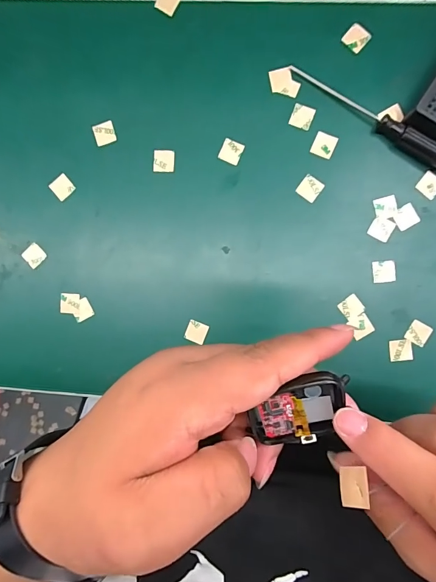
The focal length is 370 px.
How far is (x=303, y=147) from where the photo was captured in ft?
0.904

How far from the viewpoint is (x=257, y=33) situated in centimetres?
27.7

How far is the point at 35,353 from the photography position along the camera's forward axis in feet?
0.940

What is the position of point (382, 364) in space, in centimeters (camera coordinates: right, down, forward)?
(12.0, 5.4, 27.2)

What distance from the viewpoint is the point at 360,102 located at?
27.3 centimetres

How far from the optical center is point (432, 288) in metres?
0.268

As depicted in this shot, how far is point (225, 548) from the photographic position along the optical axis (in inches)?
8.32

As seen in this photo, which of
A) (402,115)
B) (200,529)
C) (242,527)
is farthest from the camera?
(402,115)

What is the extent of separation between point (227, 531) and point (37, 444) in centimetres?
13.1

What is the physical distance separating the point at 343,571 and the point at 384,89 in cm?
32.1

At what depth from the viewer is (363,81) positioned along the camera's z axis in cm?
27.3

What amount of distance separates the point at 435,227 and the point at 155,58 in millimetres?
238

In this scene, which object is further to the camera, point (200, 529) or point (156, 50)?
point (156, 50)

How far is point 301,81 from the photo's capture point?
0.906ft

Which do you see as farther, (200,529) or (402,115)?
(402,115)

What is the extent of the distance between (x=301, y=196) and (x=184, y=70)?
127 mm

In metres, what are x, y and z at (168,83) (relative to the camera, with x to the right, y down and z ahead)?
(-0.037, -0.153, 0.281)

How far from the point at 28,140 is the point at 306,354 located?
0.269 metres

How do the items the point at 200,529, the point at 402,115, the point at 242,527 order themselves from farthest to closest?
the point at 402,115 > the point at 242,527 > the point at 200,529

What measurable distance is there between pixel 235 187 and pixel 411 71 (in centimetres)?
14.6

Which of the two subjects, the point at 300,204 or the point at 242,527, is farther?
the point at 300,204

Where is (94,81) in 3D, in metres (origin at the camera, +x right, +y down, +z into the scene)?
(-0.093, -0.157, 0.284)

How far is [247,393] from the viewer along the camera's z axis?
0.461 feet
